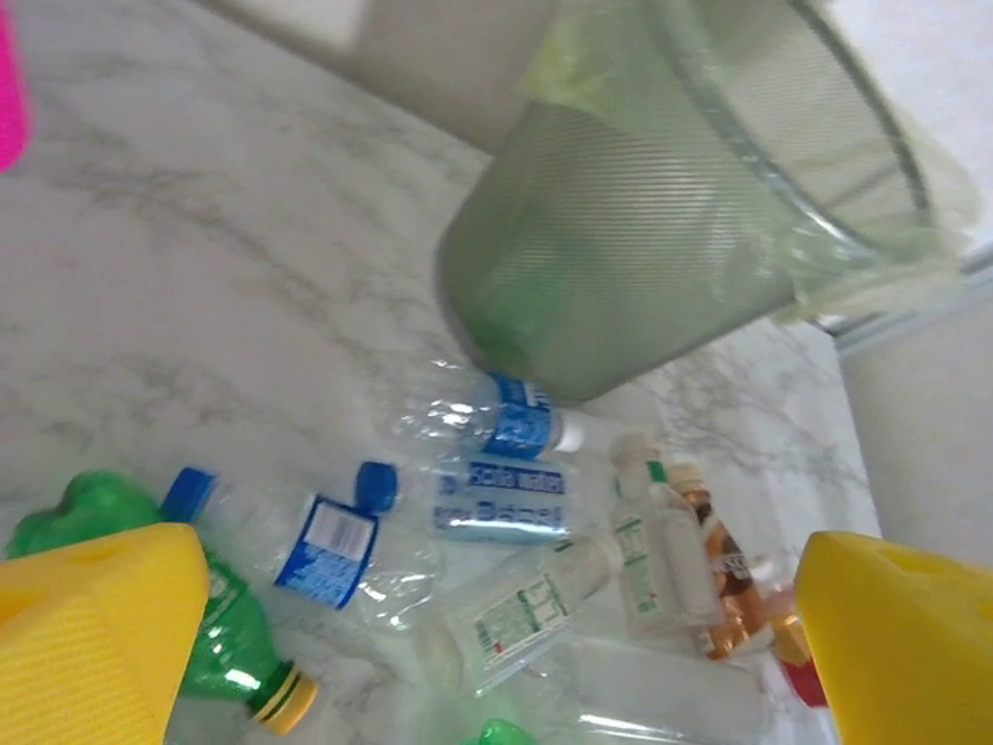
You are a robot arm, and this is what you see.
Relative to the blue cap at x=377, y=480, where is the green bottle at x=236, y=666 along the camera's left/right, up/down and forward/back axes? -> 5.2cm left, then 7.5cm down, then 8.8cm back
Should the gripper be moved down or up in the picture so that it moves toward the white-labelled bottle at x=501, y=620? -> down
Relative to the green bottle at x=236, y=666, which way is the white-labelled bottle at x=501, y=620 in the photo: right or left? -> right
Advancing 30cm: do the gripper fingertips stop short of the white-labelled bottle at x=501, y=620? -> no
